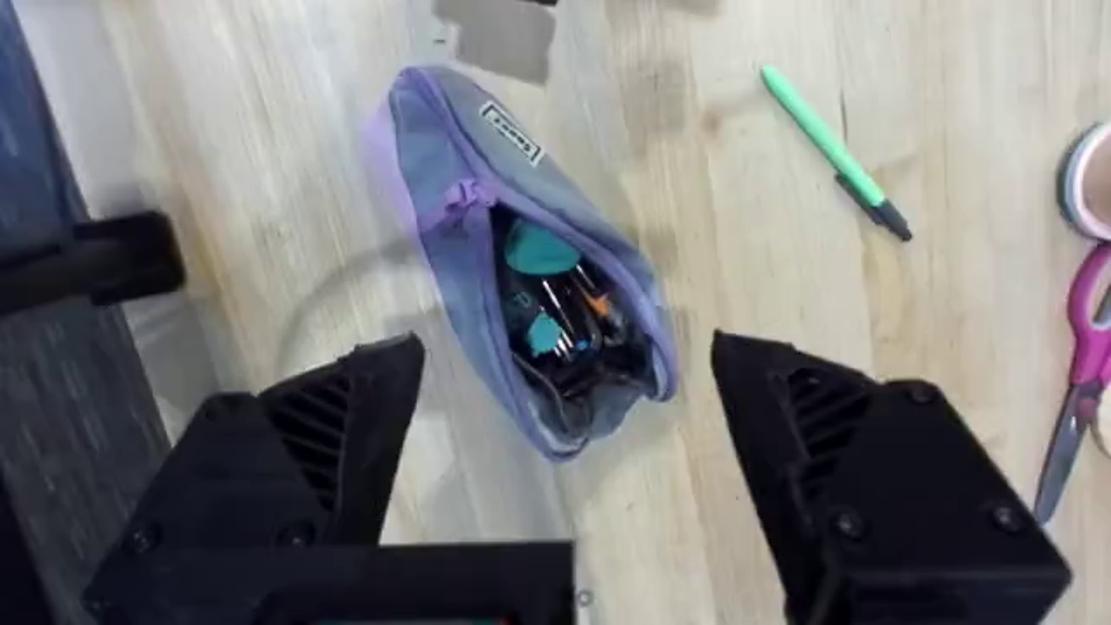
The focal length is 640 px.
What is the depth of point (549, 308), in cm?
36.1
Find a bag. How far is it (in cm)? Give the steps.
Position in the image: (523, 245)
Endpoints: (410, 68), (623, 417)
Size in the image = √((623 − 410)² + (417 − 68)²) = 409 px
True size ≈ 21.2 cm
Depth = focal length × true size ÷ size in the image = 640 × 21.2 ÷ 409 = 33.2 cm
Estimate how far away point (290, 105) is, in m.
0.359
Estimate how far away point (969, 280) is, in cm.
42.5
